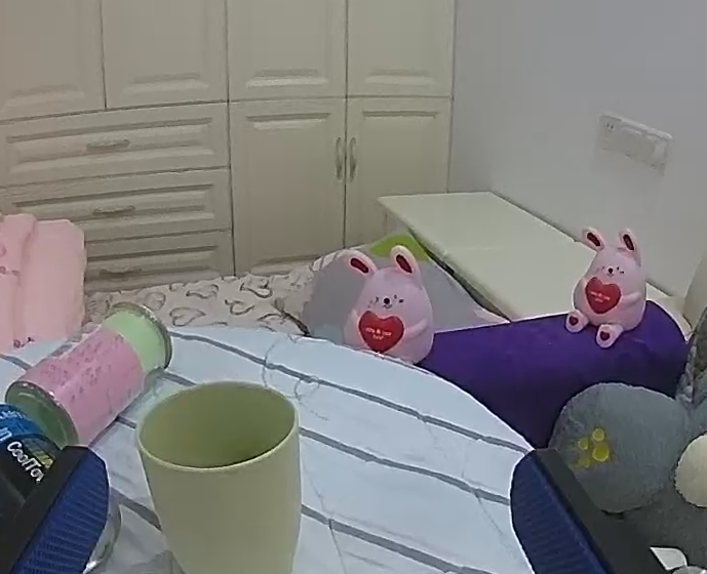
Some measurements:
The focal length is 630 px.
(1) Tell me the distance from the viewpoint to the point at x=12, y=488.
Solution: About 291 mm.
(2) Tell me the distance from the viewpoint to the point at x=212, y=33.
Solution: About 1837 mm.
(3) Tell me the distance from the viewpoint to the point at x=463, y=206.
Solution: About 1819 mm.
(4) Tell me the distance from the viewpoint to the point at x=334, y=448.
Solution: About 425 mm.
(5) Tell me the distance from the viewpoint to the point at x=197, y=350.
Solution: About 538 mm.
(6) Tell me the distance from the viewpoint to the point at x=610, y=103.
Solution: About 1378 mm.
